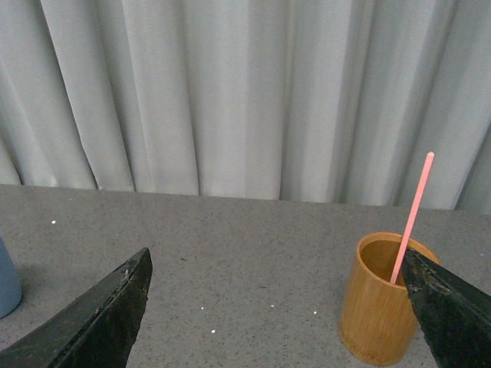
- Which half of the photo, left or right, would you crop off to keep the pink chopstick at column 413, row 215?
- left
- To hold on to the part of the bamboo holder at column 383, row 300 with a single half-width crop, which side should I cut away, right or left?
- left
